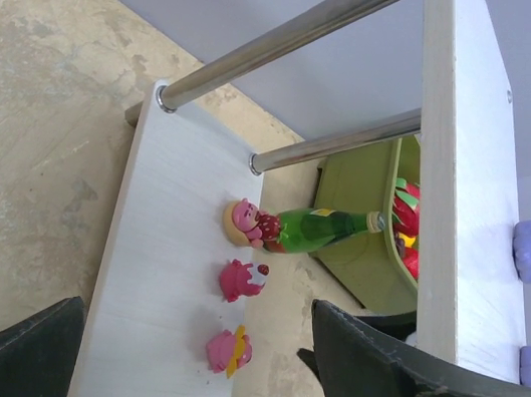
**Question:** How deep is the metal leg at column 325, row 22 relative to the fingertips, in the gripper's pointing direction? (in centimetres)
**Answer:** Roughly 24.4 cm.

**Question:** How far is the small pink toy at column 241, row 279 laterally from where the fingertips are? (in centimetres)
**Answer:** Right: 3.6 cm.

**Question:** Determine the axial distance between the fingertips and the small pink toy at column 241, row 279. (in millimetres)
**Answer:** Roughly 181 mm.

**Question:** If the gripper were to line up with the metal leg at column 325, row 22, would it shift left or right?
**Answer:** Right.

